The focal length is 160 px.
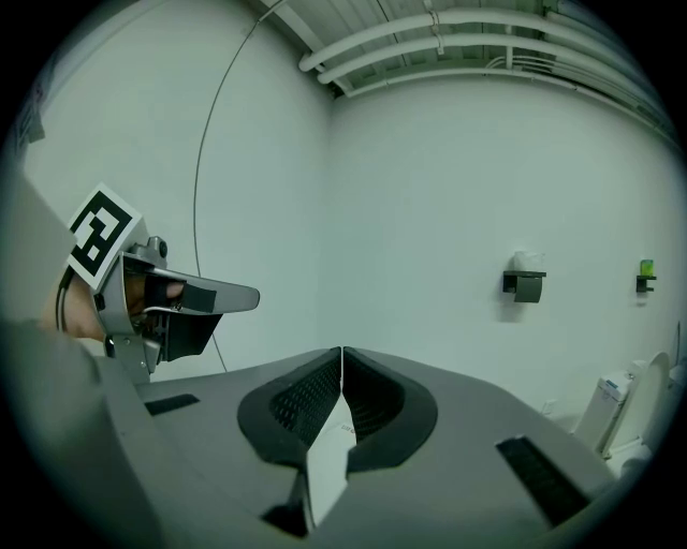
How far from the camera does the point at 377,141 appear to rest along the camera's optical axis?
88.7 centimetres

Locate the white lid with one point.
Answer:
(325, 466)

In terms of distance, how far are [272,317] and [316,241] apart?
53.8 centimetres

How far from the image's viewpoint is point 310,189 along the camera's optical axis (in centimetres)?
95.7

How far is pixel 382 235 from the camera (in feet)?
2.867

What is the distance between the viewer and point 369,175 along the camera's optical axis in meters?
0.914

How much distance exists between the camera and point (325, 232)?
106.0cm

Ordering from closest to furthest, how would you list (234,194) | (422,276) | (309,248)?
(234,194) < (422,276) < (309,248)

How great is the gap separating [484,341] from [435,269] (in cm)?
43.8

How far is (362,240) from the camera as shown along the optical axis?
3.056 ft

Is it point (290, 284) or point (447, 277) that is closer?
point (447, 277)

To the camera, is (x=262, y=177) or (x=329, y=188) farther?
(x=329, y=188)

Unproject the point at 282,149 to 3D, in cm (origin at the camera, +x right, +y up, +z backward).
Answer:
(-33.3, 66.2, -73.4)

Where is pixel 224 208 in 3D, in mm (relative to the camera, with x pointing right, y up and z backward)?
(-458, 240, -521)

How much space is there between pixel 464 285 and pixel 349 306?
630 mm

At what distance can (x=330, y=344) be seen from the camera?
102.4cm

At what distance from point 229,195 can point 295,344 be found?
0.820 m

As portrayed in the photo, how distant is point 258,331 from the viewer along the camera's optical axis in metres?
0.661
